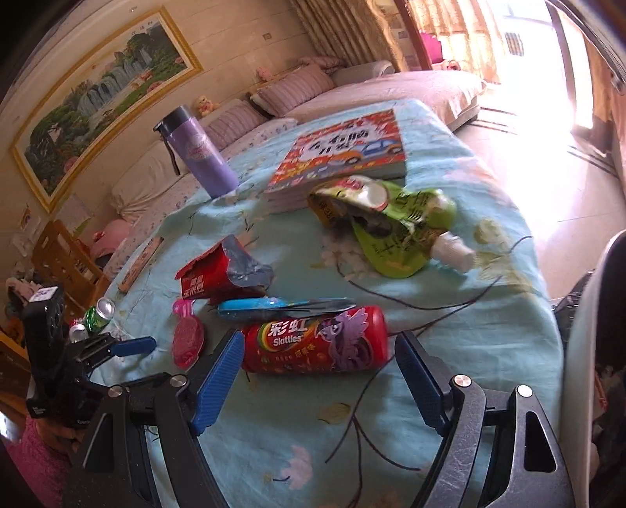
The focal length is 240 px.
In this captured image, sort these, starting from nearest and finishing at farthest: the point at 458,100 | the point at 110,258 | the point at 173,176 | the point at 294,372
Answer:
the point at 294,372, the point at 458,100, the point at 110,258, the point at 173,176

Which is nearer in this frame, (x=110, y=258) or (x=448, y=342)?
(x=448, y=342)

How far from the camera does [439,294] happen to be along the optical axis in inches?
5.07

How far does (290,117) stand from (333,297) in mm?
1841

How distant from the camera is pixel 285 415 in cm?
12.4

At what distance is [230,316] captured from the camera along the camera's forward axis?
0.152 meters

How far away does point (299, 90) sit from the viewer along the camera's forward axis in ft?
5.515

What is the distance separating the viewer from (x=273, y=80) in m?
1.832

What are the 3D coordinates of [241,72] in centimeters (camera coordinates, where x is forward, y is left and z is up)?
(174.1, 77.3, 197.6)

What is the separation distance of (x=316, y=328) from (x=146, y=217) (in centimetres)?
187.3

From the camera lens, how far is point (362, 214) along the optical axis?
0.585ft

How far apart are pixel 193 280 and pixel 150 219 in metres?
1.617

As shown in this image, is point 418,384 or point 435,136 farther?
point 435,136

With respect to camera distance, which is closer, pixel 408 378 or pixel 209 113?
pixel 408 378

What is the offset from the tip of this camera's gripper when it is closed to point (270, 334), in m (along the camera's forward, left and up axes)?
(0.007, 0.029, -0.002)

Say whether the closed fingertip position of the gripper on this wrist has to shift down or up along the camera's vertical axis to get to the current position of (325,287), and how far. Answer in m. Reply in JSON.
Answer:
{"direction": "up", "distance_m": 0.023}

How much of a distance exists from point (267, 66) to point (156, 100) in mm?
1191

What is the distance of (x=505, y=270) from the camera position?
0.110 meters

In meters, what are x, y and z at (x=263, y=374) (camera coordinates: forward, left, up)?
(0.149, 0.037, -0.072)

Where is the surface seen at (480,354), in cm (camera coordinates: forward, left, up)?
(9.4, -8.1, -4.3)

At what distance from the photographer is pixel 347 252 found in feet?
0.620

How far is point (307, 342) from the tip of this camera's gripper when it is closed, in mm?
10

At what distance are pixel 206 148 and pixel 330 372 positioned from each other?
40.1cm

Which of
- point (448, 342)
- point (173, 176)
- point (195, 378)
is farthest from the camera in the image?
point (173, 176)

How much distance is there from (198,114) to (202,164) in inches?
82.07

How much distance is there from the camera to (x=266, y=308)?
0.147 m

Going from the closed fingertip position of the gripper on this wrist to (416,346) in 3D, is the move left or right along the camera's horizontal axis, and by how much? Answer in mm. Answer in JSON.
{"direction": "right", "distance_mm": 41}
